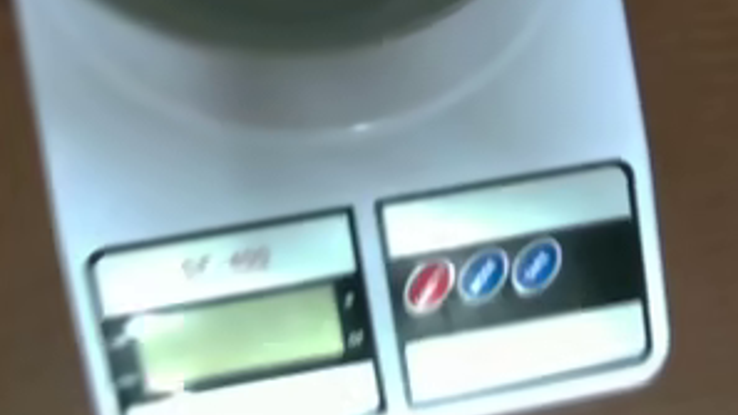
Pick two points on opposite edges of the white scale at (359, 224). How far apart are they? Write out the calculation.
Actual size ≈ 15.1 cm
Edge pixels: (53, 213), (640, 111)
Size in pixels = sqrt((640 - 53)^2 + (213 - 111)^2) = 596 px
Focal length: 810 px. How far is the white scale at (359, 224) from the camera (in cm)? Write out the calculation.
Depth = focal length * actual size / size in pixels = 810 * 15.1 / 596 = 20.5 cm
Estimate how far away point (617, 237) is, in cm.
21.2
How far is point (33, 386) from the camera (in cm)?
21.9
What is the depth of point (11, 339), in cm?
21.9
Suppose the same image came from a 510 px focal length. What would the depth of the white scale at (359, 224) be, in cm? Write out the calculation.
Depth = focal length * actual size / size in pixels = 510 * 15.1 / 596 = 12.9 cm
